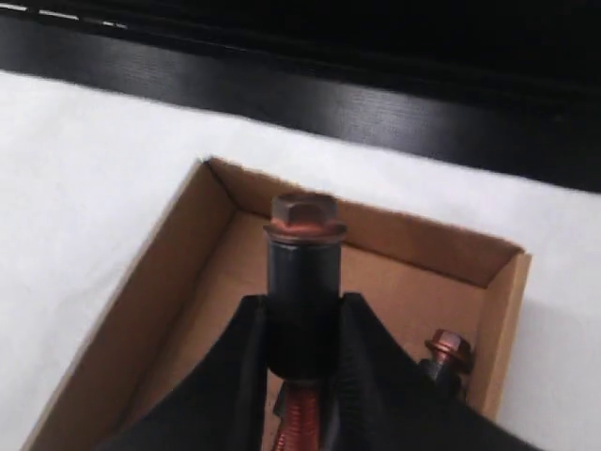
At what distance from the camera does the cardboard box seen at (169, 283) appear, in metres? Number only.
0.225
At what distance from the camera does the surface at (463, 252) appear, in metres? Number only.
0.205
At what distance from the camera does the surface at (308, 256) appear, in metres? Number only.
0.104
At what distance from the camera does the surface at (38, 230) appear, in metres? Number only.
0.286
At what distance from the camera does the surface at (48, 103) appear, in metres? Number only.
0.346
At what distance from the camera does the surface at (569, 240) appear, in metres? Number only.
0.235
